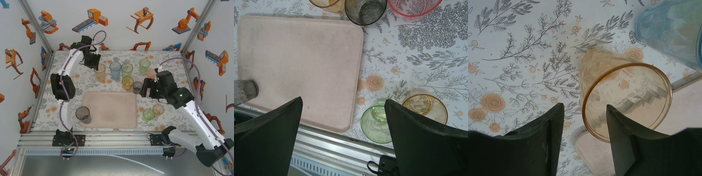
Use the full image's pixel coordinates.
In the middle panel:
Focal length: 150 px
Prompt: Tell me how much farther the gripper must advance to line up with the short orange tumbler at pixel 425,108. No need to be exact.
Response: Approx. 8 centimeters.

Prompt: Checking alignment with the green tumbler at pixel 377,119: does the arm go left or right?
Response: Right, that's it.

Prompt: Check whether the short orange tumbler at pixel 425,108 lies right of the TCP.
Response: yes

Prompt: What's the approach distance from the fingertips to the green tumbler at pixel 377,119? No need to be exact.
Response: Roughly 8 centimeters.

